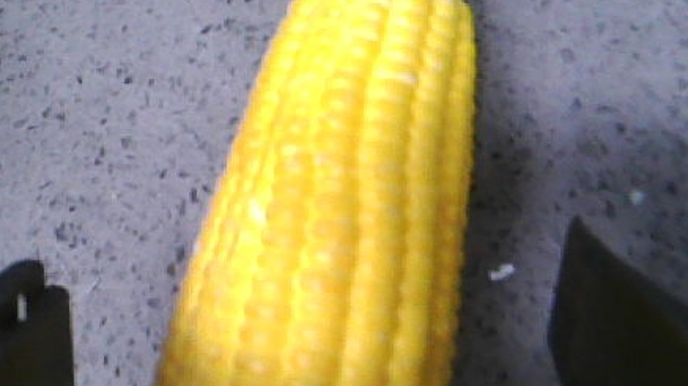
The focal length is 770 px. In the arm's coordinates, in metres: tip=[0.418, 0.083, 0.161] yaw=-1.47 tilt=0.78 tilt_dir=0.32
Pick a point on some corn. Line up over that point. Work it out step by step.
Corn: pixel (304, 369)
Where the gripper would land: (314, 313)
Gap right in the image ≈ -0.002 m
Gap up in the image ≈ -0.008 m
Image right, in the arm's axes = (cos(yaw), sin(yaw)) = (cos(-1.47), sin(-1.47)) = (0.101, -0.995)
Image up, in the arm's axes = (-sin(yaw), cos(yaw)) = (0.995, 0.101)
Move = gap right × image right + gap up × image up = -0.002 × (0.101, -0.995) + (-0.008) × (0.995, 0.101) = (-0.008, 0.001) m
Goal = tip + move = (0.418, 0.083) + (-0.008, 0.001) = (0.410, 0.084) m
Length of the move = √((-0.008)² + 0.001²) = 0.008 m
Lined up already (within 0.02 m)? 0.008 < 0.02, so yes
